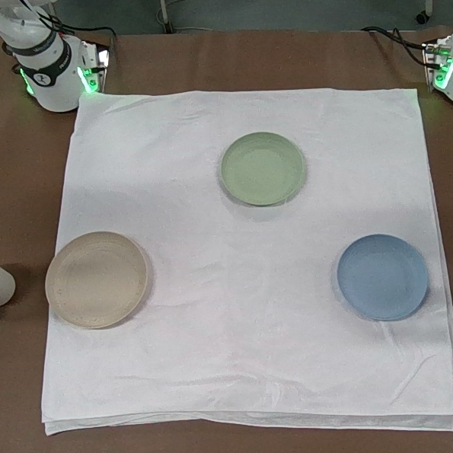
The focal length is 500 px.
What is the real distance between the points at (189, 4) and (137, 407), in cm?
214.2
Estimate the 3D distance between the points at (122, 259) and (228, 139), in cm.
39.1
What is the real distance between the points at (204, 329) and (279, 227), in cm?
29.1
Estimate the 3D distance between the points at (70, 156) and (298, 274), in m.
0.632
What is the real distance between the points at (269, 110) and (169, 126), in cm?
25.4
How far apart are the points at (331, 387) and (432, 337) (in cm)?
24.4
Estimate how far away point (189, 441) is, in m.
1.008
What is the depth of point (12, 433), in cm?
102.0
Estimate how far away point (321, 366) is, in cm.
104.6
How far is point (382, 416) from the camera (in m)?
1.008
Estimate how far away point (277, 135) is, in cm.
123.2
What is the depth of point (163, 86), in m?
1.315
